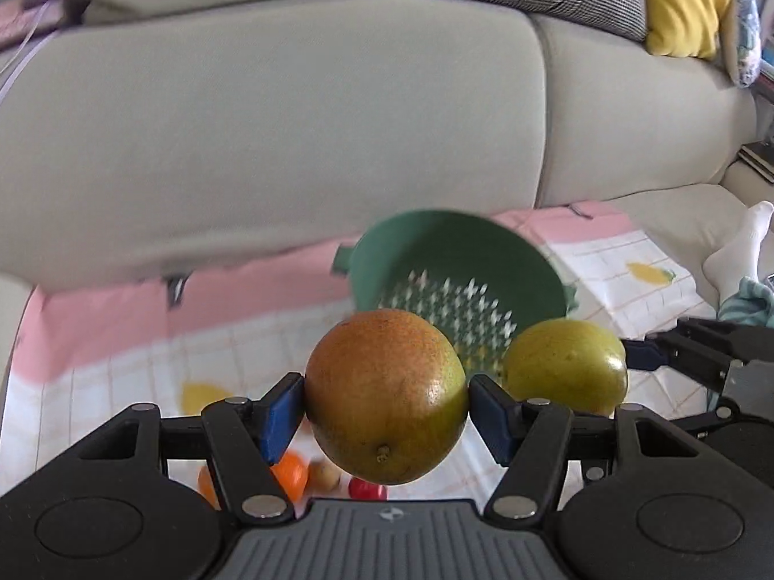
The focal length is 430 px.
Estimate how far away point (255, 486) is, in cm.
6.4
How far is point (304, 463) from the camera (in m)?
0.30
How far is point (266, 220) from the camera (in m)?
0.49
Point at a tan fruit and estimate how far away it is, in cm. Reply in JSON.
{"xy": [387, 395], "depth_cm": 12.0}
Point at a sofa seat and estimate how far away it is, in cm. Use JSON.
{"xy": [689, 220], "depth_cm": 67.5}
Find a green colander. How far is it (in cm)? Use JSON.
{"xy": [463, 272], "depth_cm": 46.2}
